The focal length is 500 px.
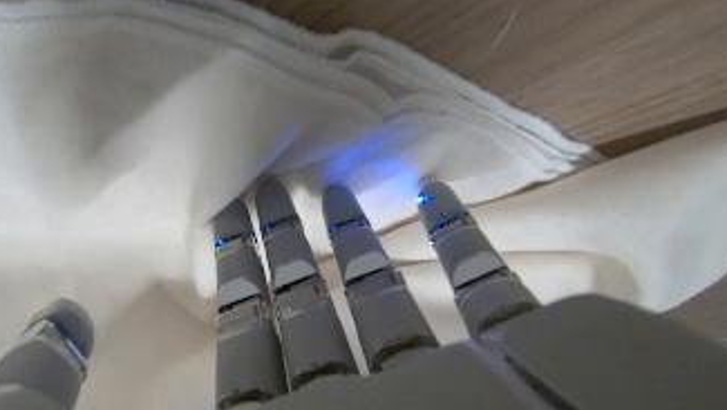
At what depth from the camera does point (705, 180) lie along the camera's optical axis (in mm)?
203

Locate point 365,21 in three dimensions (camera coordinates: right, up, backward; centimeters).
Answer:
(-0.1, 4.3, -13.7)

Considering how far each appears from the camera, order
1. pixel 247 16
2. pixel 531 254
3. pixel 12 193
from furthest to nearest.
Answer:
pixel 531 254 > pixel 12 193 > pixel 247 16

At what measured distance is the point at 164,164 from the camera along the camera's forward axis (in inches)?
5.94

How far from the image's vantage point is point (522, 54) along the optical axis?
0.519 ft

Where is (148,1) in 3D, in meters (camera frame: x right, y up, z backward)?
(-0.052, 0.046, -0.116)

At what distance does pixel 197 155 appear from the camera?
148mm

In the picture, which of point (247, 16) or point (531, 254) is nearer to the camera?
point (247, 16)

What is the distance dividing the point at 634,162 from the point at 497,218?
45 mm

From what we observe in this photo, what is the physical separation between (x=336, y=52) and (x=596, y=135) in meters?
0.103

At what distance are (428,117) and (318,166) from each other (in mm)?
35

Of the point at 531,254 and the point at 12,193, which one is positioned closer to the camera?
the point at 12,193

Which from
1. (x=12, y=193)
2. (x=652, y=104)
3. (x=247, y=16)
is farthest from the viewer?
(x=652, y=104)

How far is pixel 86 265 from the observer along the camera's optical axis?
7.37 inches

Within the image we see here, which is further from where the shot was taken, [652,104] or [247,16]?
[652,104]

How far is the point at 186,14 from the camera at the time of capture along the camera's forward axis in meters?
0.120

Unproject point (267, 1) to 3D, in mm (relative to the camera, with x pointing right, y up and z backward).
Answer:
(-25, 46, -126)

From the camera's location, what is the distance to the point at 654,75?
6.84 inches

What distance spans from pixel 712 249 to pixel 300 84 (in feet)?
0.559

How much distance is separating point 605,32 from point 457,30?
0.125ft

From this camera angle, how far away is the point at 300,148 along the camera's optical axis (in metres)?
0.153

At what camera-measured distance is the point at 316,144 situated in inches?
6.04
